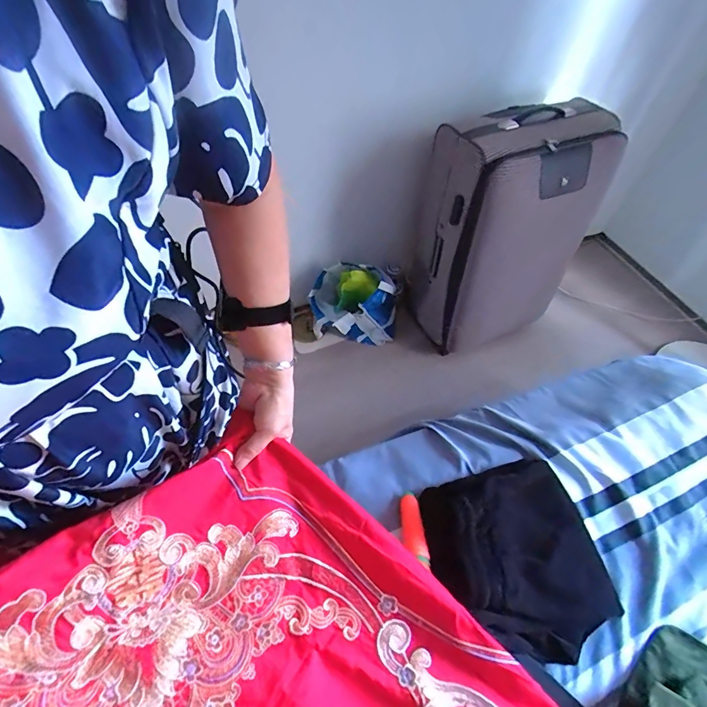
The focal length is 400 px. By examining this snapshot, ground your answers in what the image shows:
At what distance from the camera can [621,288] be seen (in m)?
1.669

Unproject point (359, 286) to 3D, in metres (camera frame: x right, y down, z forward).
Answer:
(0.019, -0.216, 1.303)

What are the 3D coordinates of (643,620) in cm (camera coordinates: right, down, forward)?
(42.3, 39.0, 58.7)

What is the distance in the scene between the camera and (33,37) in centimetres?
13.4

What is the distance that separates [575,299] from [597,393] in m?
1.053

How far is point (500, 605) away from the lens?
538 mm

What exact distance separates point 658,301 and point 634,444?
116.2 centimetres

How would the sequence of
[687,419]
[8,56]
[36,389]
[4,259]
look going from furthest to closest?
[687,419]
[36,389]
[4,259]
[8,56]

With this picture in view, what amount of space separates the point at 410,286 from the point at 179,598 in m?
1.272

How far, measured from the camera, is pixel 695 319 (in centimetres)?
152.5

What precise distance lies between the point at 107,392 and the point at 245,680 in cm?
33.1

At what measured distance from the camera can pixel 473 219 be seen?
1.033 m

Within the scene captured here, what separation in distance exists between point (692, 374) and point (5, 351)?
3.709 ft

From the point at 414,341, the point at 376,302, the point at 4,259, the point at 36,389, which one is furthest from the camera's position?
the point at 414,341

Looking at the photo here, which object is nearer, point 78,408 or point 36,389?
point 36,389

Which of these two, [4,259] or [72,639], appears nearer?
[4,259]

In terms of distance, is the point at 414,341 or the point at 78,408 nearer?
the point at 78,408

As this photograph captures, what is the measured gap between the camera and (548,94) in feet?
4.048

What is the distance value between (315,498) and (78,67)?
0.443 meters

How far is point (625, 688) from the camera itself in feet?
1.774

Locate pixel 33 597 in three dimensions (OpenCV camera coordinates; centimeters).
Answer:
(-27.5, 21.0, 34.6)

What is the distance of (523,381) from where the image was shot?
1406mm

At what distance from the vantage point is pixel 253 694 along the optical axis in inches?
16.30
